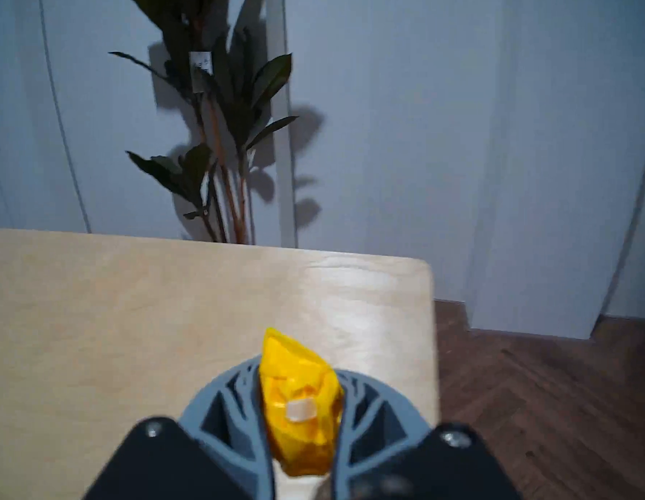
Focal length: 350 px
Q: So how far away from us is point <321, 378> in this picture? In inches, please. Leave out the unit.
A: 3.7
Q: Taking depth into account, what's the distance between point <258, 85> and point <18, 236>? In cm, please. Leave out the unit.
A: 93.0
